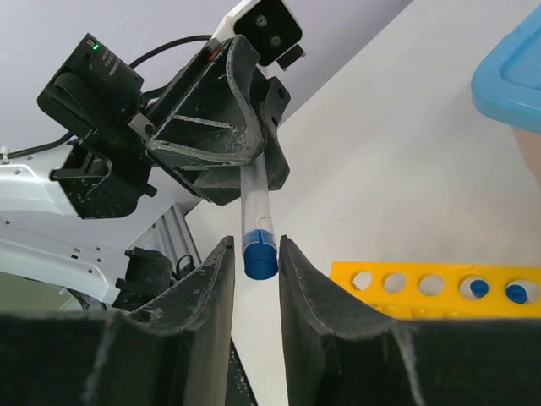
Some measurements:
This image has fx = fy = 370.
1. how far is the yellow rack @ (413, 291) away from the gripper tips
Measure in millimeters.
215
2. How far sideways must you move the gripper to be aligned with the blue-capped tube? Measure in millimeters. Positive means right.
1
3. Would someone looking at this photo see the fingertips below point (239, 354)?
no
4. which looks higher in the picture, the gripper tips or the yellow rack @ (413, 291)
the gripper tips
